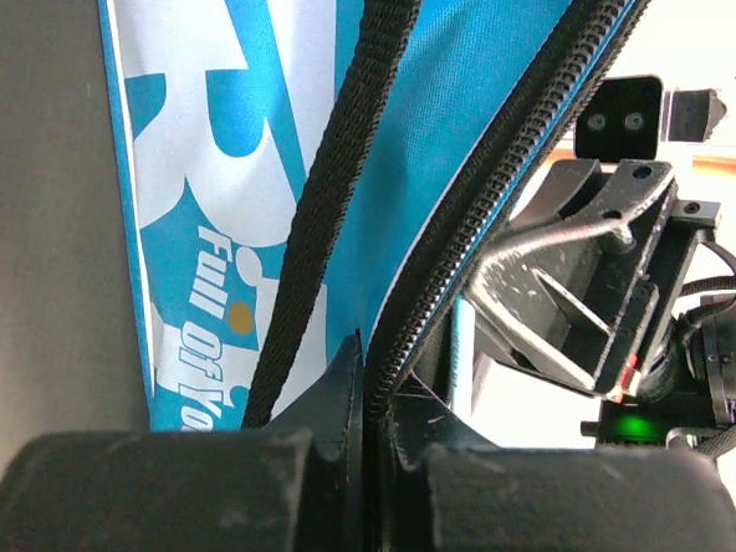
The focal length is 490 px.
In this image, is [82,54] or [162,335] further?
[162,335]

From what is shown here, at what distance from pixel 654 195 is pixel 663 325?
52mm

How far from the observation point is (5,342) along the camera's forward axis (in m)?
0.172

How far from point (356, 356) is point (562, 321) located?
10.0 cm

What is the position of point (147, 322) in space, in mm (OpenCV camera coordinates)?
(-99, 21, 217)

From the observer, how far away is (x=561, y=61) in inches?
3.39

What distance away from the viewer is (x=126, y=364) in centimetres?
21.8

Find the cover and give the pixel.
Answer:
(463, 98)

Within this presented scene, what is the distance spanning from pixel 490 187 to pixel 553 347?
0.368ft

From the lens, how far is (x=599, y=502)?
31mm

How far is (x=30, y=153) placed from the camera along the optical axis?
16.9cm

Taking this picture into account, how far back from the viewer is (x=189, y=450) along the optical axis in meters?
0.033

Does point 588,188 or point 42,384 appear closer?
point 42,384

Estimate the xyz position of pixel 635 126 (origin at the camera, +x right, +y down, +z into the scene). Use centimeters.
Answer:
(13.0, -7.3, 23.5)

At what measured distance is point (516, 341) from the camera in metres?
0.167

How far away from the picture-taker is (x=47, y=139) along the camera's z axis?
174 mm

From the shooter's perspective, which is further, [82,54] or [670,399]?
[670,399]

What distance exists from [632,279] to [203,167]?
171 millimetres
